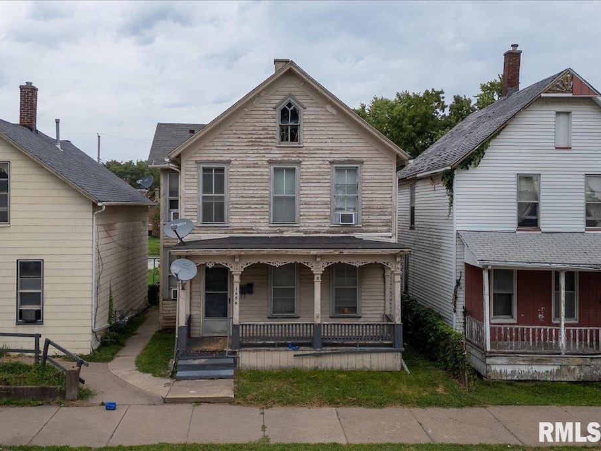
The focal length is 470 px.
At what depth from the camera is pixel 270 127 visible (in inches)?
574

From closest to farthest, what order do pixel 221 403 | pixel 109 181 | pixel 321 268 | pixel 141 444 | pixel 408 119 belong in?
1. pixel 141 444
2. pixel 221 403
3. pixel 321 268
4. pixel 109 181
5. pixel 408 119

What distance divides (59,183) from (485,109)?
15642mm

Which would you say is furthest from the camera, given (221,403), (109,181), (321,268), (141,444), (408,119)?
(408,119)

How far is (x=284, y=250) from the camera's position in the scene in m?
13.0

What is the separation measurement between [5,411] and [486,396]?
10.9 metres

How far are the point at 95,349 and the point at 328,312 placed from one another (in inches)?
283

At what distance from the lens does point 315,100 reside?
48.0 ft

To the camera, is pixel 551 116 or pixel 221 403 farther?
pixel 551 116

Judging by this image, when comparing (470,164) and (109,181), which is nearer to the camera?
(470,164)

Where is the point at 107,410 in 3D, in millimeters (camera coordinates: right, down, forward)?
(-4190, 4003, 10157)

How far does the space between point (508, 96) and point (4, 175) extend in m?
17.3

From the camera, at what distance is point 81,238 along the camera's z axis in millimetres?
13820

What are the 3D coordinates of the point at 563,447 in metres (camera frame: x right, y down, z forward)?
(4.92, 4.16, 9.04)

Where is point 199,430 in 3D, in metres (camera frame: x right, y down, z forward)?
(-1.99, 4.03, 9.28)

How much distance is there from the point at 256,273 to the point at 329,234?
2.57 m

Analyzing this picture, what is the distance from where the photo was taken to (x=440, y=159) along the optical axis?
16.1 metres

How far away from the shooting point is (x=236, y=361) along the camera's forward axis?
12986mm

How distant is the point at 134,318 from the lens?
19.1 metres

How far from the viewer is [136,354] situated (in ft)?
46.7

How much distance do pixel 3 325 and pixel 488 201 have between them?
578 inches

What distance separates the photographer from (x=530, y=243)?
45.3ft

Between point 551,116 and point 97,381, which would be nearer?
point 97,381
